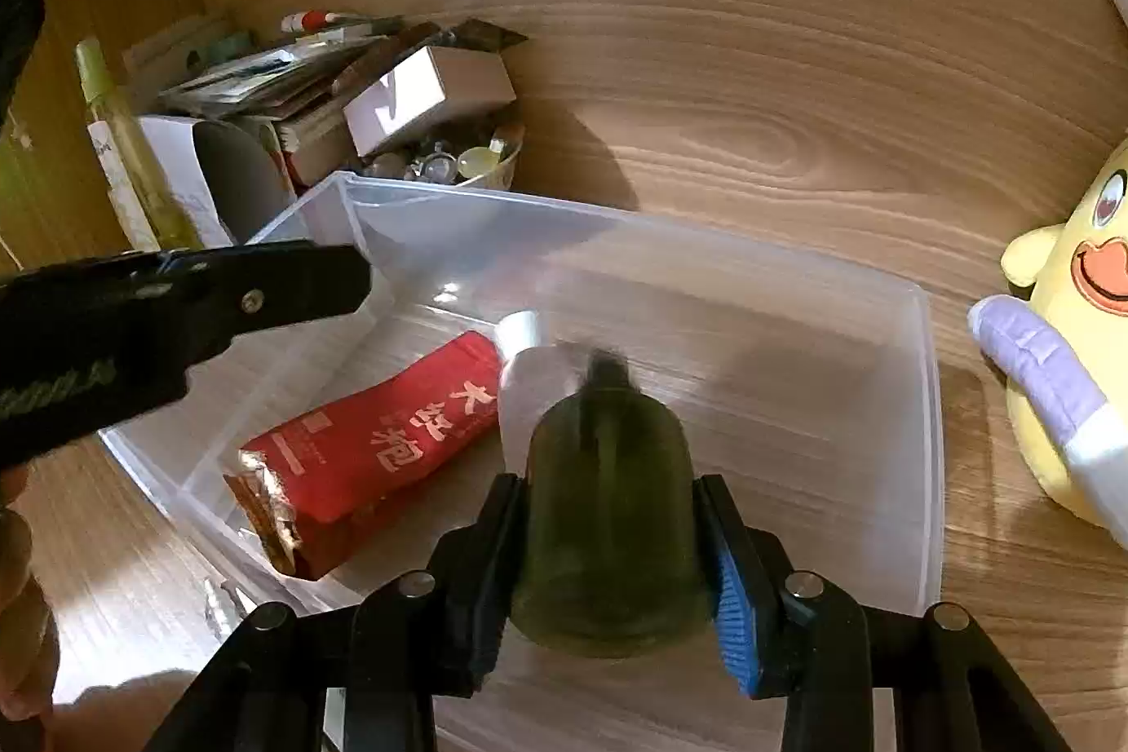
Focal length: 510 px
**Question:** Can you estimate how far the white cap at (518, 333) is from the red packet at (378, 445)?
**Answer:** ~7.1 centimeters

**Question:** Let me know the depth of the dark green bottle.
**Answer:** ~9.4 centimeters

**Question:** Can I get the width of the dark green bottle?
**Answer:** ~3.5 centimeters

